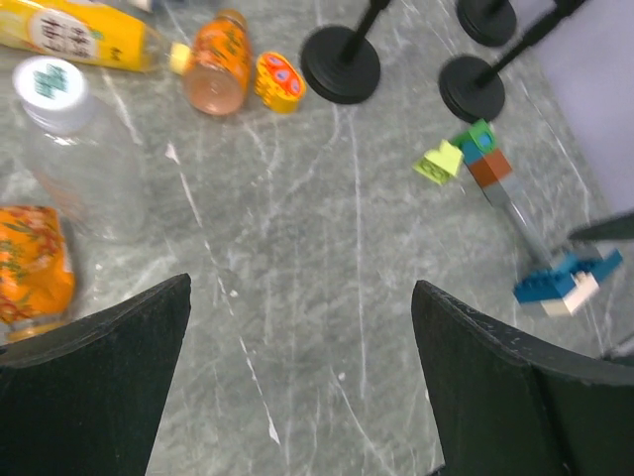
[request] Which way should I push the orange bottle at (x=216, y=71) to get it closer to the white cap at (x=52, y=88): right or left, from the camera's view?
[A] left
[B] right
[reply] [A]
[request] A person facing the same way as the camera: which side of the white cap at (x=52, y=88) is the orange bottle at (x=216, y=71) on for them, right or left?
[A] left
[B] right
[reply] [B]
[request] Is it true that the yellow bottle at (x=86, y=32) is anywhere but the left half of the image?
[A] no
[B] yes
[reply] [A]
[request] If a camera's view just spans the orange bottle at (x=216, y=71), would the white cap at (x=52, y=88) at that same distance fit inside it too?
[A] no
[B] yes
[reply] [B]
[request] If an editor dragged the two together until they overlapped, respecting occlusion by depth, which of the yellow bottle at (x=86, y=32) or the white cap at (x=52, y=88) would get covered?
[A] the yellow bottle
[B] the white cap
[reply] [A]
